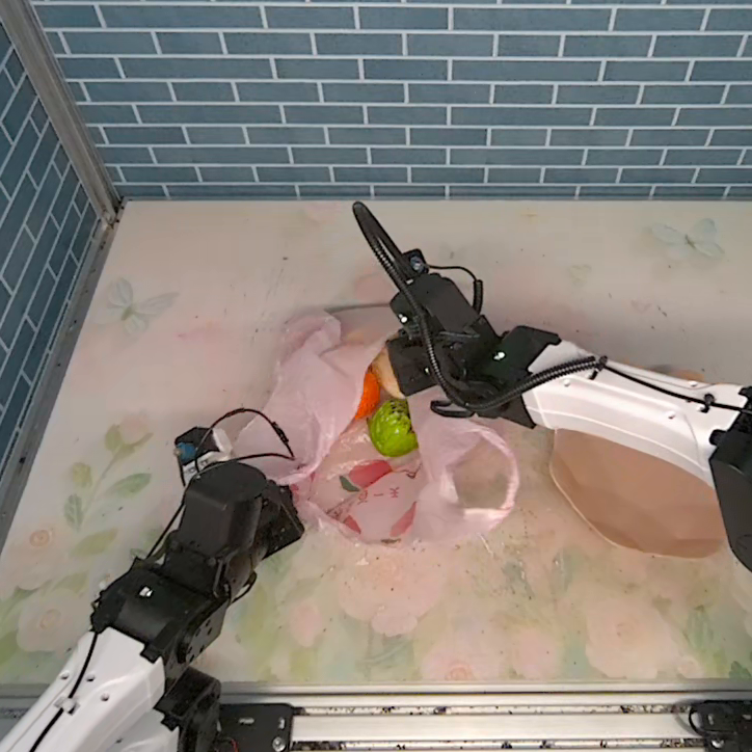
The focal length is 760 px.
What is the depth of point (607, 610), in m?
0.842
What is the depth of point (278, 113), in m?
1.144
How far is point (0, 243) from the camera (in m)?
0.974
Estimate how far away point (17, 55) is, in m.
1.023
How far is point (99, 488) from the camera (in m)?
0.926
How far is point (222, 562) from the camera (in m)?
0.647
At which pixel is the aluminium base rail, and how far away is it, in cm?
(351, 748), 76.3 cm
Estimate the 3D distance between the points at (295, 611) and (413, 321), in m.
0.380
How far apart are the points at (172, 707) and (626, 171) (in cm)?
94.6
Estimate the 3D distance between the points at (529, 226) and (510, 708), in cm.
67.8
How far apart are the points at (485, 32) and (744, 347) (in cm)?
56.4
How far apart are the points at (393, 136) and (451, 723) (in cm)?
78.3
